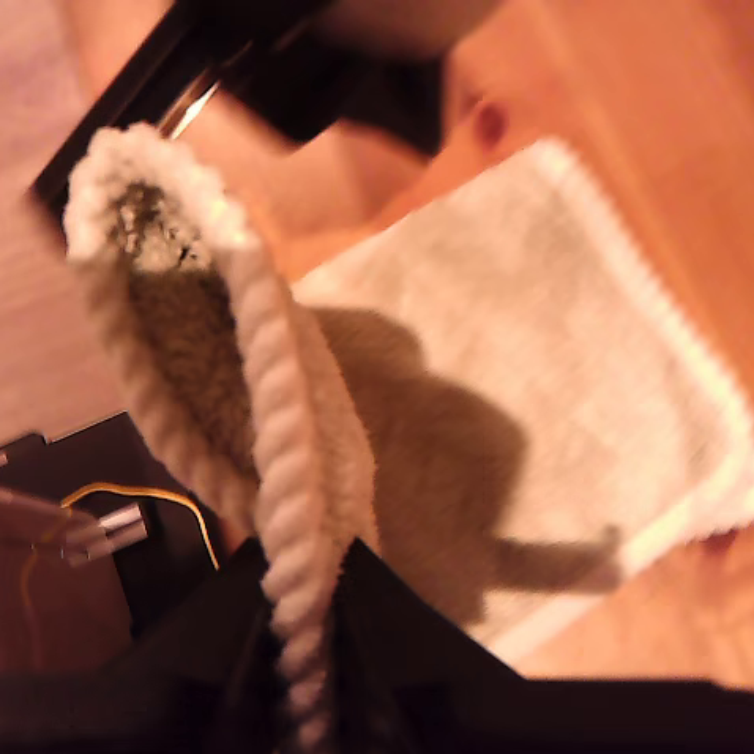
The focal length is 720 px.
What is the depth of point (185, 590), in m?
0.895
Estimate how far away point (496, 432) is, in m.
0.238
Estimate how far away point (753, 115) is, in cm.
25.5
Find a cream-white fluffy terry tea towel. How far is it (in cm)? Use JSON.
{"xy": [559, 426], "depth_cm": 23.5}
